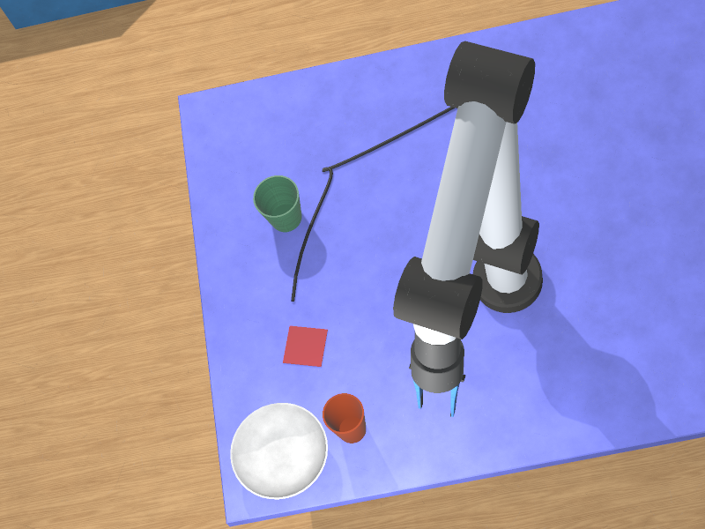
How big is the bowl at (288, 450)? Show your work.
Real size ≈ 16.7 cm
Opposite edges: (231, 450), (327, 450)
Apparent size = 327 − 231 = 96 px
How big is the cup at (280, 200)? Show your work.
Real size ≈ 10.5 cm
Opposite edges: (262, 181), (300, 222)
Apparent size = √((300 − 262)² + (222 − 181)²) = 56 px
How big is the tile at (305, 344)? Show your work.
Real size ≈ 6.8 cm
Opposite edges: (303, 364), (307, 327)
Apparent size = √((307 − 303)² + (364 − 327)²) = 37 px
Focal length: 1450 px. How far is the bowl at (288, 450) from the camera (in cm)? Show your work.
Depth = focal length × real size / apparent size = 1450 × 16.7 / 96 = 252.2 cm
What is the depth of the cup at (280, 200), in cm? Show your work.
Depth = focal length × real size / apparent size = 1450 × 10.5 / 56 = 271.9 cm
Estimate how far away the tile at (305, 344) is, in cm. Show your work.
Depth = focal length × real size / apparent size = 1450 × 6.8 / 37 = 266.5 cm
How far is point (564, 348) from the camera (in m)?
2.525
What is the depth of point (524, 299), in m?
2.536
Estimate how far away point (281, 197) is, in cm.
270.3
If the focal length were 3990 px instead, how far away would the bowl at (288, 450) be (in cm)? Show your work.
Depth = focal length × real size / apparent size = 3990 × 16.7 / 96 = 694.1 cm
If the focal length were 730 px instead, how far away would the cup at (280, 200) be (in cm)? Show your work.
Depth = focal length × real size / apparent size = 730 × 10.5 / 56 = 136.9 cm
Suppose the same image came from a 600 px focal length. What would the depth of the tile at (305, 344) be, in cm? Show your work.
Depth = focal length × real size / apparent size = 600 × 6.8 / 37 = 110.3 cm
